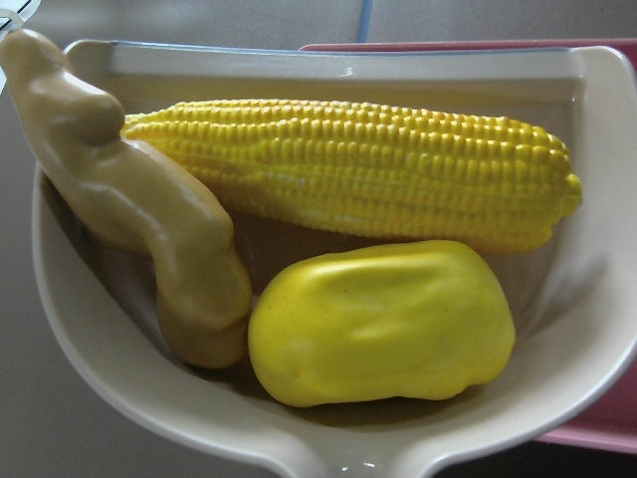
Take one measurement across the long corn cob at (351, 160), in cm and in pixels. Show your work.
Physical size ≈ 4.4 cm
Edges: (344, 232), (358, 103)
Size in the image = √((358 - 344)² + (232 - 103)²) = 130 px
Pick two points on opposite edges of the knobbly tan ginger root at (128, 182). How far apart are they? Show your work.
Physical size ≈ 12.2 cm
Edges: (18, 31), (246, 345)
Size in the image = √((246 - 18)² + (345 - 31)²) = 388 px
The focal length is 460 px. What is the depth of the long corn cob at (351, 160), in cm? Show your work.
Distance from the camera = focal length × physical size / size in the image = 460 × 4.4 / 130 = 15.6 cm
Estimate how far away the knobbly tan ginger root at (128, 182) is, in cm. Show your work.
Distance from the camera = focal length × physical size / size in the image = 460 × 12.2 / 388 = 14.5 cm
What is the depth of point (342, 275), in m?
0.140
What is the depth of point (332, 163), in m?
0.150
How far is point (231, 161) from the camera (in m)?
0.157
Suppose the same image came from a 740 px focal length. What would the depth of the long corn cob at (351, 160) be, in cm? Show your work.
Distance from the camera = focal length × physical size / size in the image = 740 × 4.4 / 130 = 25.0 cm
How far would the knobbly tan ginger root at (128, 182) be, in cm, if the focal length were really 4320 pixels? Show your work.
Distance from the camera = focal length × physical size / size in the image = 4320 × 12.2 / 388 = 135.8 cm
